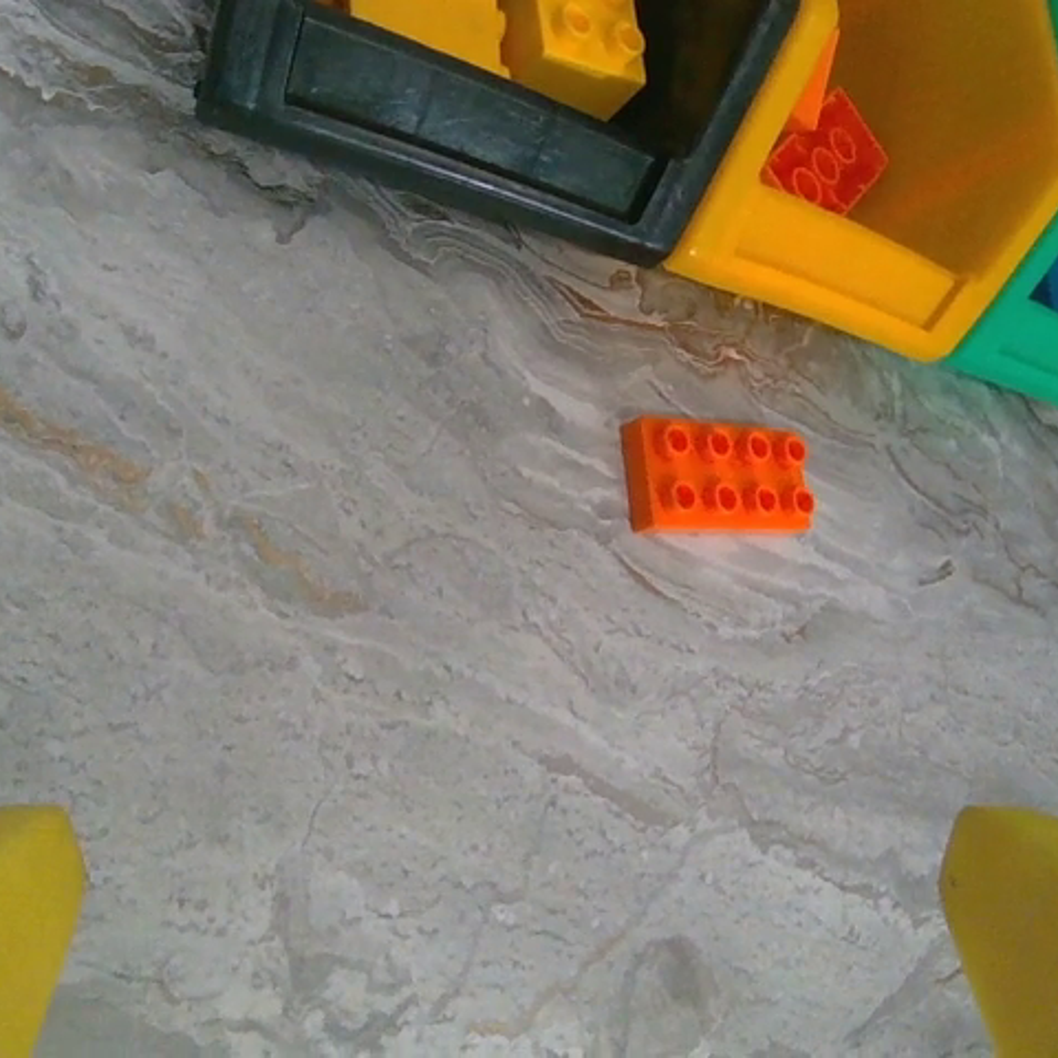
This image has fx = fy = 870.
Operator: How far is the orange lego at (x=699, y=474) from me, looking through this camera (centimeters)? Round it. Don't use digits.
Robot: Twenty-five centimetres.
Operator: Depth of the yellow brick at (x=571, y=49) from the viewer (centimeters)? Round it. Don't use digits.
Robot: Twenty-one centimetres.
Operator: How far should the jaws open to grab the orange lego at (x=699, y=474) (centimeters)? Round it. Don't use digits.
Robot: Three centimetres.
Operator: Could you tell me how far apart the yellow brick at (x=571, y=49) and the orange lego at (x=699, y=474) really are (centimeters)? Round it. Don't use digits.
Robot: Eleven centimetres.
